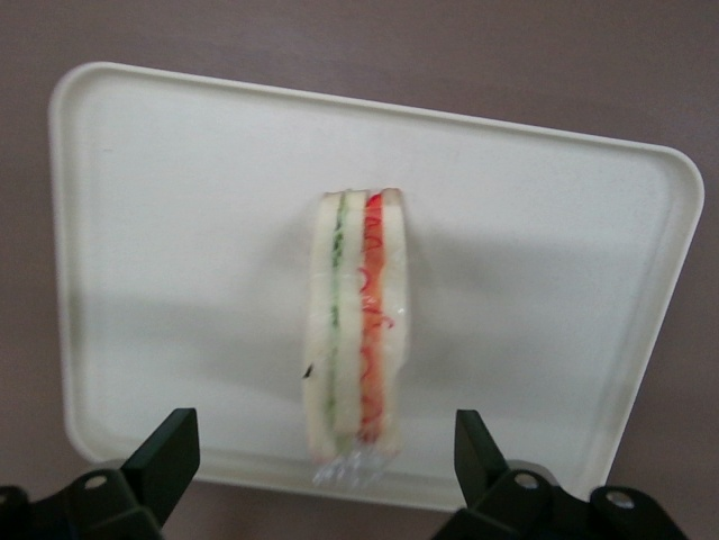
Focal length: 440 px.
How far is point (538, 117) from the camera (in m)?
0.252
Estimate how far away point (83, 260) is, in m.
0.275
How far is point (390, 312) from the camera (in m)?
0.218
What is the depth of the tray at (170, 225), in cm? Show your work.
Actual size: about 38.6 cm
Edges: (57, 257), (652, 345)
Size in pixels = sqrt((652 - 57)^2 + (345 - 257)^2) = 601 px
Depth = focal length * actual size / size in pixels = 440 * 38.6 / 601 = 28.3 cm
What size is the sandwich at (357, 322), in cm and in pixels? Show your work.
Actual size: about 14.8 cm
Edges: (347, 462), (367, 191)
Size in pixels = sqrt((367 - 347)^2 + (462 - 191)^2) = 272 px
